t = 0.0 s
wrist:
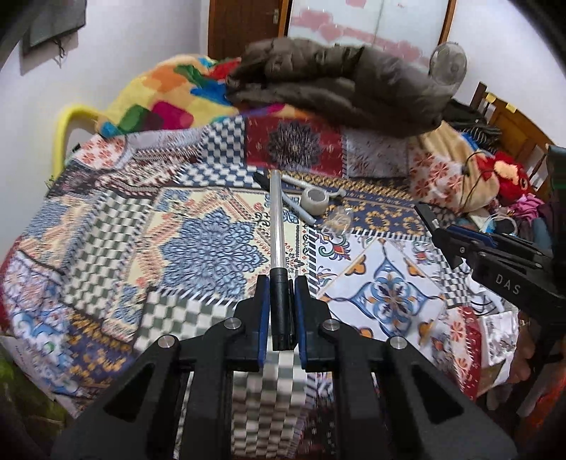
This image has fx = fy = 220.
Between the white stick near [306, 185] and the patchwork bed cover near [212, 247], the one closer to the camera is the patchwork bed cover.
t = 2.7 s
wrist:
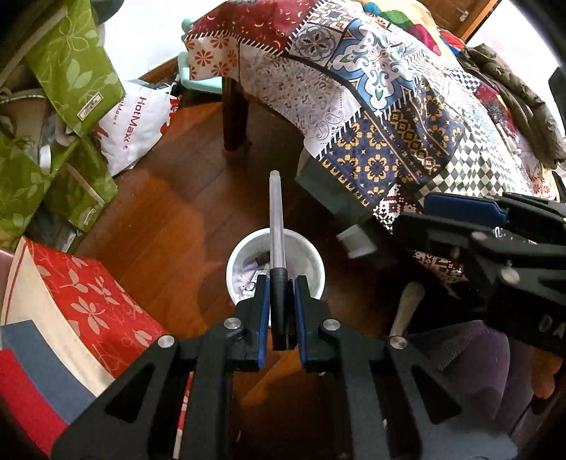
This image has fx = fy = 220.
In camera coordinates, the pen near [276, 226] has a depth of 13.8 cm.
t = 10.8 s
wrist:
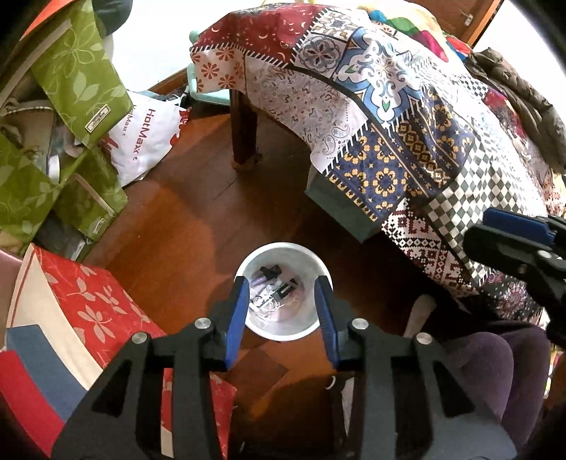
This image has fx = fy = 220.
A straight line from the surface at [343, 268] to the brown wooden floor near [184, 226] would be 47.8 cm long.
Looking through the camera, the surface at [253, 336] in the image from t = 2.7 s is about 7.3 cm away.
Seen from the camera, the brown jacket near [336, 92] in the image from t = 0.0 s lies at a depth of 36.4 cm.
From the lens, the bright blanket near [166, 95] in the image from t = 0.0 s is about 45.7 cm away.
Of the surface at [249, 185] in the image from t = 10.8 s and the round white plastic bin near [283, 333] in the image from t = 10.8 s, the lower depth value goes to the round white plastic bin near [283, 333] in the image from t = 10.8 s.
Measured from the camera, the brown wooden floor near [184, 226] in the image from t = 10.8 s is 58.5 cm away.
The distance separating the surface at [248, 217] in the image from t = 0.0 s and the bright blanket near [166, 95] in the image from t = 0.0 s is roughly 47.9 cm.
